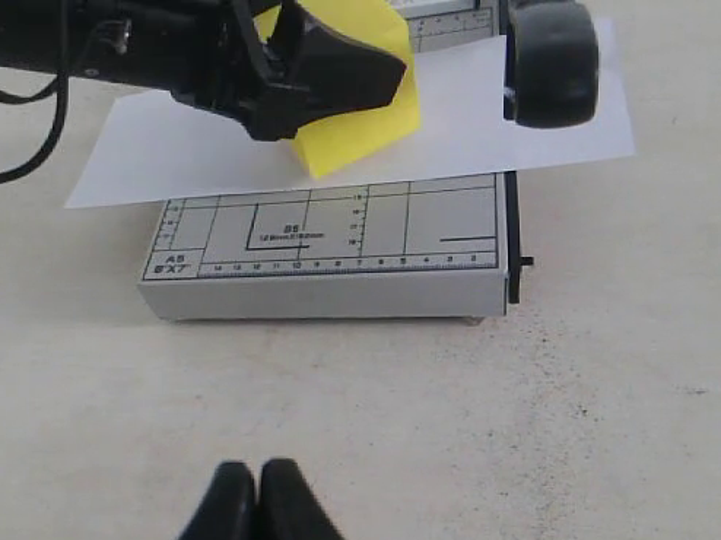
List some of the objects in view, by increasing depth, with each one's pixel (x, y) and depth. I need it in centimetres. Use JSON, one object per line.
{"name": "black plastic part", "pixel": [553, 73], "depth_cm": 17.0}
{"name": "black plastic part", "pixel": [517, 261], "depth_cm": 31.8}
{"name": "gray electronic device", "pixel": [442, 248], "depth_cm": 32.5}
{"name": "white paper sheet", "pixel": [151, 146], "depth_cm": 43.3}

